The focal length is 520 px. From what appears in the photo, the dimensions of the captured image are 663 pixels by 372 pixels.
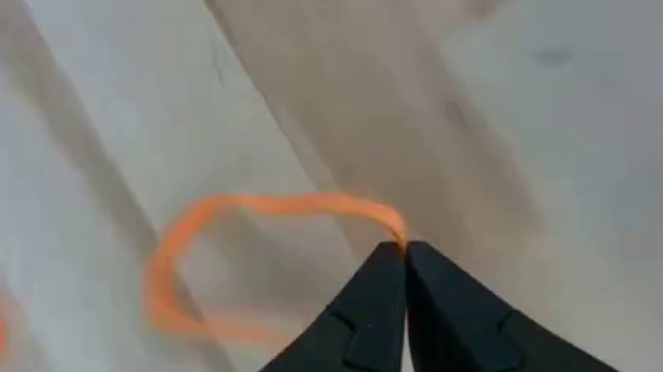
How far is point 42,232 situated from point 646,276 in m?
0.151

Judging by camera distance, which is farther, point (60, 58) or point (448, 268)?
point (60, 58)

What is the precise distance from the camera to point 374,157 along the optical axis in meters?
0.124

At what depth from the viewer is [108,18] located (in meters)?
0.137

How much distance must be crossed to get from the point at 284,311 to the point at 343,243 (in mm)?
23

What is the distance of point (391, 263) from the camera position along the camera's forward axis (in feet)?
0.302

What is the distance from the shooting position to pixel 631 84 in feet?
0.363

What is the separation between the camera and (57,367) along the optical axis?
147 mm

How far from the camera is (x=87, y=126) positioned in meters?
0.140

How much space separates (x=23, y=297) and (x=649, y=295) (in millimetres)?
159

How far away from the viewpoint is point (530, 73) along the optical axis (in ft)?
0.379

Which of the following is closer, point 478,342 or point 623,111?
point 478,342

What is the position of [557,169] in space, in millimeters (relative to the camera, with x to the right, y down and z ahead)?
(51, -4, 115)

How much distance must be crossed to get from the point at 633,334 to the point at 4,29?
0.175m

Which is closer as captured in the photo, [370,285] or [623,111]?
[370,285]

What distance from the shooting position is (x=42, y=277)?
14.6 cm

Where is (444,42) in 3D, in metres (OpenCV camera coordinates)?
(0.026, -0.033, 0.119)

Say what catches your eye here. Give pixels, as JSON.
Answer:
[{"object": "orange rubber band", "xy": [247, 269]}]
